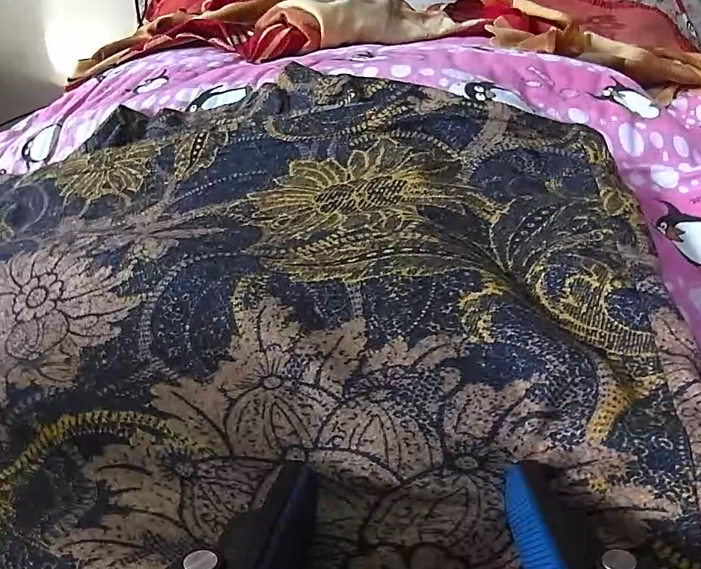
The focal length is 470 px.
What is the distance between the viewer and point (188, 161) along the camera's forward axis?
9.52 inches

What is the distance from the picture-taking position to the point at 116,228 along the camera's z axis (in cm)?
21.1

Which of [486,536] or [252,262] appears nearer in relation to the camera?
[486,536]

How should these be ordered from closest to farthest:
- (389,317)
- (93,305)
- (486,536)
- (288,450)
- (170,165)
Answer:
(486,536)
(288,450)
(389,317)
(93,305)
(170,165)

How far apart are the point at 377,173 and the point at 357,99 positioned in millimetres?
67

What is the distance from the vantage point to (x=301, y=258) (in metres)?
0.16

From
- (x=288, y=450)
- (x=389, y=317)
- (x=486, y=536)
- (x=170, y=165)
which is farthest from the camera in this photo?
(x=170, y=165)

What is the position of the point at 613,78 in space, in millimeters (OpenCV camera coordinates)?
(187, -162, 283)

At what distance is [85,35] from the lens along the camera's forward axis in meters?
1.14

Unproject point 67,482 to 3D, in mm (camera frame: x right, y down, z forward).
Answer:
(-85, 53, 108)

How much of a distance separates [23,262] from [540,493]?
24.9 cm

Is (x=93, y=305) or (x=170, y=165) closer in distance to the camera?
(x=93, y=305)

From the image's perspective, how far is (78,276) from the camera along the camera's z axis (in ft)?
0.58

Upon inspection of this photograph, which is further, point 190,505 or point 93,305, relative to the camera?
point 93,305

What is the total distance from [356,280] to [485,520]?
8.3cm

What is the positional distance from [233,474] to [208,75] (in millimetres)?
315

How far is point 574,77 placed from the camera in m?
0.28

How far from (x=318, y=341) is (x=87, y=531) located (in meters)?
0.09

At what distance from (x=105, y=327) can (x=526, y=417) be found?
14.2cm

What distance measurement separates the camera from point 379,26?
37.9 cm

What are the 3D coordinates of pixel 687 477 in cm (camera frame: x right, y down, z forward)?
(7.3, 4.0, 7.6)

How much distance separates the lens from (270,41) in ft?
1.21

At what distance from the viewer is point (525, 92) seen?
0.26m
